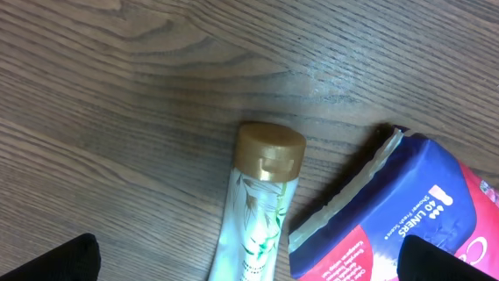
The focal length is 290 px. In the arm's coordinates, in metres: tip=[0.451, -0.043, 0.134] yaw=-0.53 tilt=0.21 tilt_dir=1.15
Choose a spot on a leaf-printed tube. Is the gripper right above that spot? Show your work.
Leaf-printed tube: at (270, 144)
Where the gripper would land: (246, 167)
Error right in the picture ≈ 0.015 m
Error up in the picture ≈ 0.016 m
Picture right, in the arm's axes = (cos(yaw), sin(yaw)) = (cos(-0.53), sin(-0.53)) = (0.863, -0.506)
Picture up, in the arm's axes = (-sin(yaw), cos(yaw)) = (0.506, 0.863)
Move = error right × picture right + error up × picture up = 0.015 × (0.863, -0.506) + 0.016 × (0.506, 0.863) = (0.021, 0.006) m
Goal = tip + move = (0.451, -0.043) + (0.021, 0.006) = (0.472, -0.037) m
Length of the move = √(0.021² + 0.006²) = 0.022 m
Lined up (within 0.02 m)? 0.022 ≥ 0.02, so no
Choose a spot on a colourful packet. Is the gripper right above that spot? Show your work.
Colourful packet: at (416, 194)
Where the gripper would land: (246, 167)
Error right in the picture ≈ 0.106 m
Error up in the picture ≈ -0.013 m
Picture right, in the arm's axes = (cos(yaw), sin(yaw)) = (cos(-0.53), sin(-0.53)) = (0.863, -0.506)
Picture up, in the arm's axes = (-sin(yaw), cos(yaw)) = (0.506, 0.863)
Move = error right × picture right + error up × picture up = 0.106 × (0.863, -0.506) + (-0.013) × (0.506, 0.863) = (0.085, -0.065) m
Goal = tip + move = (0.451, -0.043) + (0.085, -0.065) = (0.536, -0.108) m
Length of the move = √(0.085² + (-0.065)²) = 0.107 m
Lined up (within 0.02 m)? 0.107 ≥ 0.02, so no
